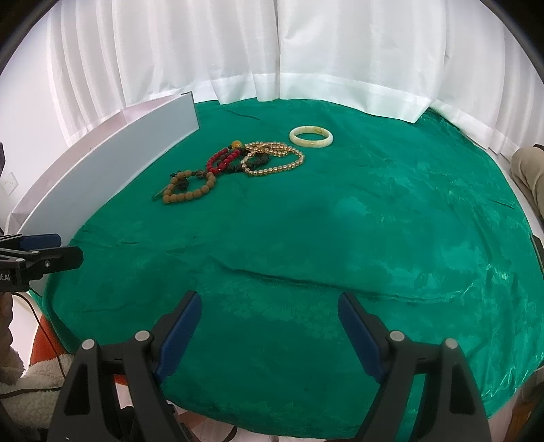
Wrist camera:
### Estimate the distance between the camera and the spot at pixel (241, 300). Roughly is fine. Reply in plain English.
The distance from the camera to the spot at pixel (241, 300) comes out to 16 cm.

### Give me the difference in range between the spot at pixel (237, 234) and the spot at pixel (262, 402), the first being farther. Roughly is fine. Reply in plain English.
The range offset of the spot at pixel (237, 234) beyond the spot at pixel (262, 402) is 10 cm.

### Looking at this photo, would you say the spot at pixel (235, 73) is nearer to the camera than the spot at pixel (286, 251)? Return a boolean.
False

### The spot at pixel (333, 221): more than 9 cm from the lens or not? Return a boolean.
True

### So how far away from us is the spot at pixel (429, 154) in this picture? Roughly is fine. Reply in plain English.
Along the camera's viewing axis, the spot at pixel (429, 154) is 31 cm out.

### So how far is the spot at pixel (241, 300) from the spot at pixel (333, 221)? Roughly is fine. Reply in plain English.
distance from the spot at pixel (241, 300) to the spot at pixel (333, 221) is roughly 12 cm

